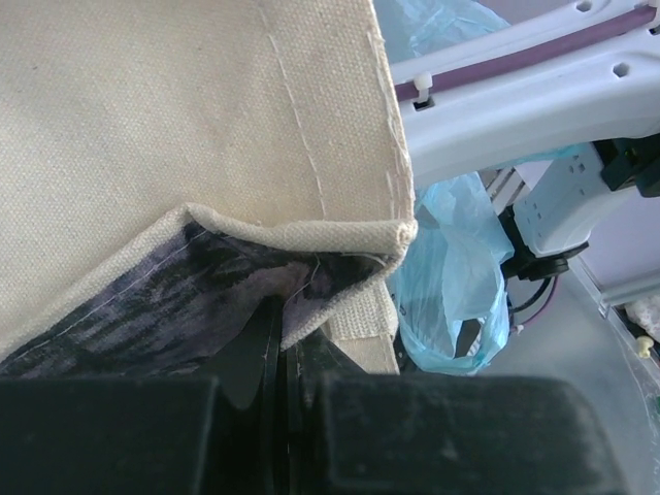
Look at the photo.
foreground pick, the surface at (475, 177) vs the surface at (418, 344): the surface at (418, 344)
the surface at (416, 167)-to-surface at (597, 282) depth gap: 660 millimetres
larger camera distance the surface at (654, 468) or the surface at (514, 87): the surface at (654, 468)
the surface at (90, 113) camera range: 127 millimetres
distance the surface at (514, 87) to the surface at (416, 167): 51 millimetres
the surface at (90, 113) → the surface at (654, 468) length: 887 millimetres
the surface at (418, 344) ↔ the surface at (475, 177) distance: 206 millimetres
